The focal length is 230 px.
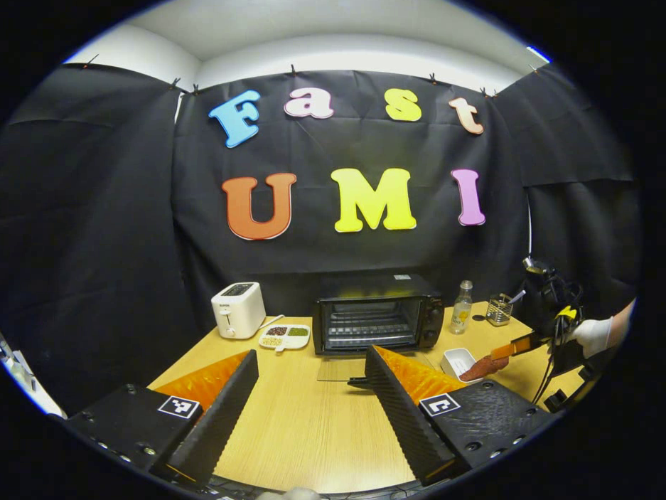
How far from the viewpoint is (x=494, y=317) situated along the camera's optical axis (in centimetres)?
59.3

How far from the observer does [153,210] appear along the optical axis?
0.672 m

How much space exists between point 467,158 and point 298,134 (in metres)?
0.775

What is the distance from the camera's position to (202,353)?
1.702 ft

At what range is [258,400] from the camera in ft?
1.186

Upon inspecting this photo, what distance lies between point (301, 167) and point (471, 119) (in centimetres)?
94.4

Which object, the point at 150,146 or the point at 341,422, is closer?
the point at 341,422

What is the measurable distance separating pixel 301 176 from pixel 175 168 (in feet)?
1.854

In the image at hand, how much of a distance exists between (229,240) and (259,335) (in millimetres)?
448

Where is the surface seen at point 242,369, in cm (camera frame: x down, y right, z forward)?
(7.8, -5.1, 10.6)

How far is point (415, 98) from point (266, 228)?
1038mm

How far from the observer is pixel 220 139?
820mm

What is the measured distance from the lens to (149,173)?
0.632 metres

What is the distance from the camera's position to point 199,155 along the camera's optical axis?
0.780 meters

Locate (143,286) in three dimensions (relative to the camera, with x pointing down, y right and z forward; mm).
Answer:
(153, -706, 620)

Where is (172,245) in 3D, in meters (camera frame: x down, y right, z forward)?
(-0.029, -0.656, 0.764)

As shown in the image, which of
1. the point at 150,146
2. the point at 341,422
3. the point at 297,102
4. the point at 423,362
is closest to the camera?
the point at 341,422

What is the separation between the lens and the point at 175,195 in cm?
76.2

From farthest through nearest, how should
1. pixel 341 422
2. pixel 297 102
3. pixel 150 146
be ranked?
pixel 297 102
pixel 150 146
pixel 341 422

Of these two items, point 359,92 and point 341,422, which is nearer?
point 341,422

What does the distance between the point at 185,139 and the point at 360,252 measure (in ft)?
3.126

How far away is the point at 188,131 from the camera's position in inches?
29.15
